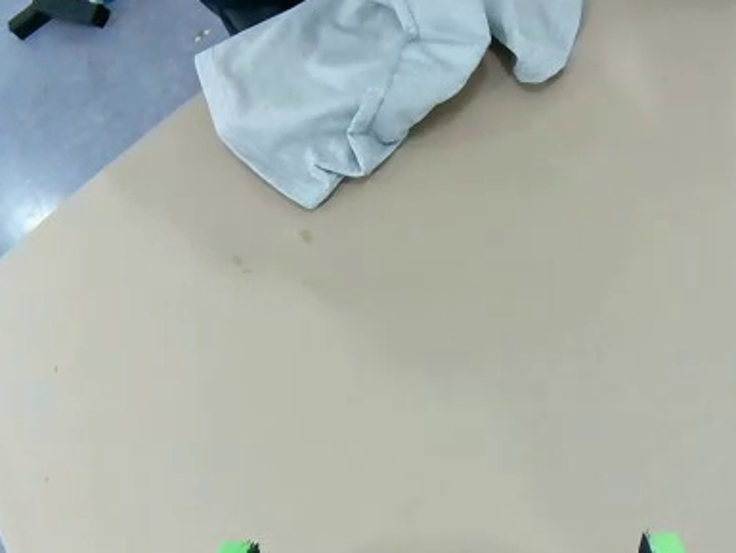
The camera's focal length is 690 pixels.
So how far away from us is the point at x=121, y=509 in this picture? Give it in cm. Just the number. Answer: 49.2
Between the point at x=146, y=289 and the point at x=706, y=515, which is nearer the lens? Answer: point at x=706, y=515
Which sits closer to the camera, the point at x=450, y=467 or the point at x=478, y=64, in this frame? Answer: point at x=450, y=467
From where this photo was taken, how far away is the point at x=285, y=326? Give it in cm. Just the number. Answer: 50.2
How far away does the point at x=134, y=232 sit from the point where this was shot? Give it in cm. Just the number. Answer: 56.5
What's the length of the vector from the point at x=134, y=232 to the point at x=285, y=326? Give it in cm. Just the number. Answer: 16.9
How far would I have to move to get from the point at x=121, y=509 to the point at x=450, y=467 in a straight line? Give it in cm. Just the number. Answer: 25.8
